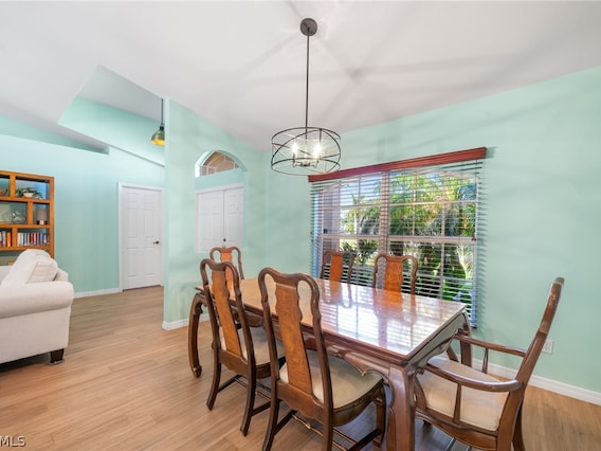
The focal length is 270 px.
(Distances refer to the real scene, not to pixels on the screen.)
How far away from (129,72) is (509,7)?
3375mm

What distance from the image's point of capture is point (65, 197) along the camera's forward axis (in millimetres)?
4360

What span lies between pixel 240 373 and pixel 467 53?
2.84 meters

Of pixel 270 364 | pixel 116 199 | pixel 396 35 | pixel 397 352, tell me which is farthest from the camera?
pixel 116 199

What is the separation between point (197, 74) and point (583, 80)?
3321mm

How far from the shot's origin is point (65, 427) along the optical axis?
65.1 inches

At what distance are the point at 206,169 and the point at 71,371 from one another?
4206mm

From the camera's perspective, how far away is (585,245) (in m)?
2.14

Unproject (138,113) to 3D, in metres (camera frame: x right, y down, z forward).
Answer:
(-3.04, -2.08, 4.94)

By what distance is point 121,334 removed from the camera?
3.08m

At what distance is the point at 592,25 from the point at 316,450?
3.13 metres

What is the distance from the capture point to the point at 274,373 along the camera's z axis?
150 cm

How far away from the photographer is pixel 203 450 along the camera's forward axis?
1.53 m

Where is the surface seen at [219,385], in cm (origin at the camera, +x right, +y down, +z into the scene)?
(-63, 123, 207)

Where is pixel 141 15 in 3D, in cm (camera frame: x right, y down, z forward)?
(-131, -171, 216)

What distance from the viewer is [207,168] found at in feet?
18.7

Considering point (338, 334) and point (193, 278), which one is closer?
point (338, 334)

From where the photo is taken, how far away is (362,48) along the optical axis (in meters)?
2.22

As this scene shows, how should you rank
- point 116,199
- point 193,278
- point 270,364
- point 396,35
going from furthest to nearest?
point 116,199 > point 193,278 > point 396,35 > point 270,364

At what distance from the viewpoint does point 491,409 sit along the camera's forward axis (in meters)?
1.26

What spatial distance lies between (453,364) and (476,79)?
2.26 meters

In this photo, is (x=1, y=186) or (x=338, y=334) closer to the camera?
(x=338, y=334)

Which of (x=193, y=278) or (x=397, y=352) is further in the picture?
(x=193, y=278)
